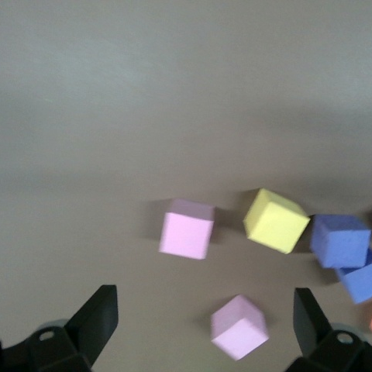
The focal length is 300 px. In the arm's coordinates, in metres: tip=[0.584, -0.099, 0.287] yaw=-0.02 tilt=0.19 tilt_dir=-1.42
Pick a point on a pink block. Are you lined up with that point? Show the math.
Pink block: pixel (185, 229)
Where the gripper would land: (211, 176)
Offset right in the picture ≈ -0.035 m
Offset up in the picture ≈ -0.058 m
Picture right, in the arm's axes = (cos(yaw), sin(yaw)) = (cos(-0.02), sin(-0.02)) = (1.000, -0.020)
Picture up, in the arm's axes = (-sin(yaw), cos(yaw)) = (0.020, 1.000)
Move = offset right × picture right + offset up × picture up = -0.035 × (1.000, -0.020) + (-0.058) × (0.020, 1.000) = (-0.036, -0.057) m
Target = tip + move = (0.584, -0.099) + (-0.036, -0.057) = (0.548, -0.156) m
Length of the move = √((-0.036)² + (-0.057)²) = 0.067 m
Lined up (within 0.02 m)? 0.067 ≥ 0.02, so no
